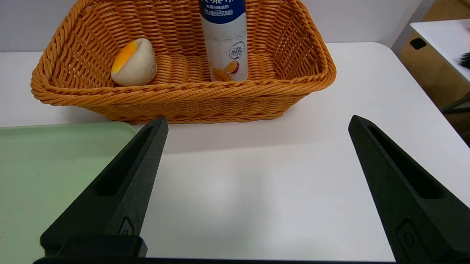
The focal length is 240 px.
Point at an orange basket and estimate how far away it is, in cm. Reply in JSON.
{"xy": [183, 99], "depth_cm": 22.6}
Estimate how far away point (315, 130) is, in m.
0.322
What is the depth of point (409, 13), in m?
0.410
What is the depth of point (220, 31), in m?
0.249
